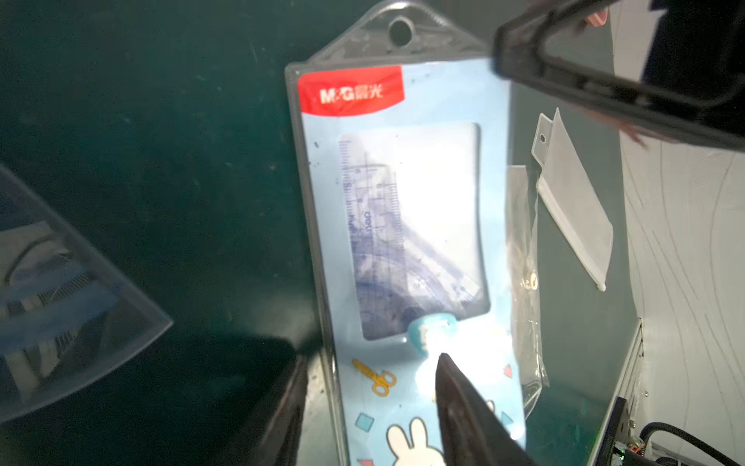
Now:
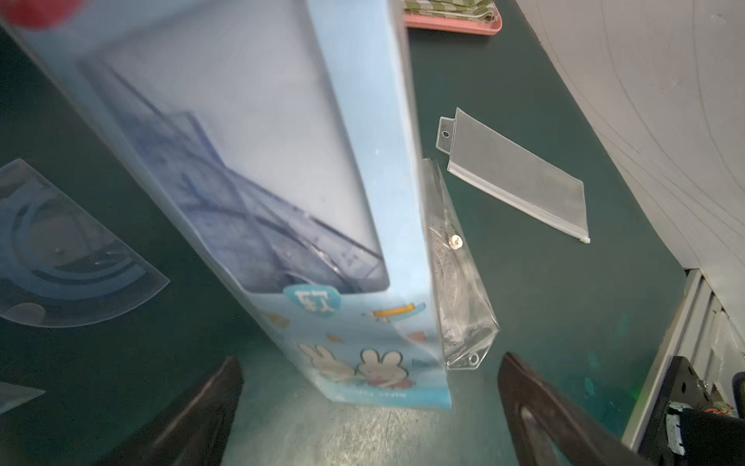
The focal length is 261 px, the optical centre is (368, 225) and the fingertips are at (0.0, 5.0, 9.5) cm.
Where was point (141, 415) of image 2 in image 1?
out of view
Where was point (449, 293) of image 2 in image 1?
[521, 329]
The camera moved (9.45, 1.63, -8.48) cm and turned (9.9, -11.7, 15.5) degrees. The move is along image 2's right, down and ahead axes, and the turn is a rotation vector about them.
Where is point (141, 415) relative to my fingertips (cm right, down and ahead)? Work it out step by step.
Match in image 1: out of view, so can't triangulate
Estimated depth ≈ 14.1 cm
Right of the camera ≈ -12.3 cm
Down from the camera ≈ 9.7 cm
Offset = (right, down, depth) - fingertips = (-12.3, 9.7, 14.1) - (0.0, 5.0, 9.5) = (-12.3, 4.7, 4.6) cm
Between the fingers? no
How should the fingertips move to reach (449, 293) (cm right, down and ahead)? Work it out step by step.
Match in image 1: (521, 329)
Lens distortion: small
Without the rotation = (521, 329) rotated by (-9.9, 11.7, -15.5) degrees = (659, 343)
Shift in x = 659 - 449 = 210 px
Pixels from centre = 659 - 368 = 291 px
Depth = (focal length * move right - pixels from centre * move ahead) / shift = (261 * 9.45 - 291 * (-8.48)) / 210 = (2466.45 - (-2467.68)) / 210 = 4934.13 / 210 = 23.5 cm
Right of the camera ≈ 7.3 cm
Down from the camera ≈ 5.7 cm
Offset = (right, down, depth) - fingertips = (7.3, 5.7, 23.5) - (0.0, 5.0, 9.5) = (7.3, 0.7, 14.0) cm
Between the fingers? no
